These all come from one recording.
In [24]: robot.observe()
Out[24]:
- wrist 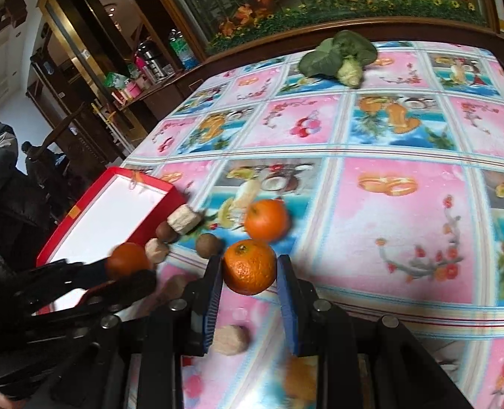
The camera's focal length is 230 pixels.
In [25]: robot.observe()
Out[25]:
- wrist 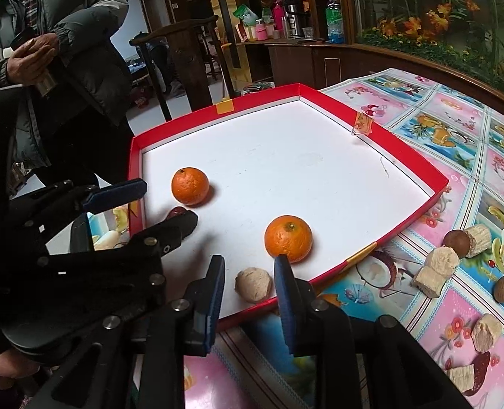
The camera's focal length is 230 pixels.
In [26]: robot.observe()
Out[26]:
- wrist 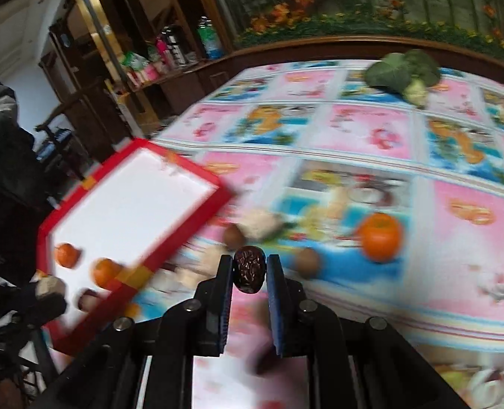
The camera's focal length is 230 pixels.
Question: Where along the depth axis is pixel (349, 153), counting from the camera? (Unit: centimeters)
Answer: 23.0

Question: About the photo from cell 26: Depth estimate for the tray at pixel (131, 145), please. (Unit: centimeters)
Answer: 36.7

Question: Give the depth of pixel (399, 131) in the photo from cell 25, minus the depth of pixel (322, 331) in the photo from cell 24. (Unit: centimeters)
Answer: 18.8

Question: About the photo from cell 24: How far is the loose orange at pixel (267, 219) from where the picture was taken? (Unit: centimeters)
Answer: 16.8

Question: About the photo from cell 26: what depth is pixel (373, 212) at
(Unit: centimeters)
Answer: 17.3

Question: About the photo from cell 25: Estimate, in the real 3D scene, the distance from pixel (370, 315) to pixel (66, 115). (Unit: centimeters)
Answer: 70.8

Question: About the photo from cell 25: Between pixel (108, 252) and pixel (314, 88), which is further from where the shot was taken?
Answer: pixel (314, 88)

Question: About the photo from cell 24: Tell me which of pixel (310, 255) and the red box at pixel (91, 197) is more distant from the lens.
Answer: red box at pixel (91, 197)

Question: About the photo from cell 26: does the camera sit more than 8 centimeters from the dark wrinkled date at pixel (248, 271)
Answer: yes

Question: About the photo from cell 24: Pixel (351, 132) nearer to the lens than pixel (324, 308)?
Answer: no

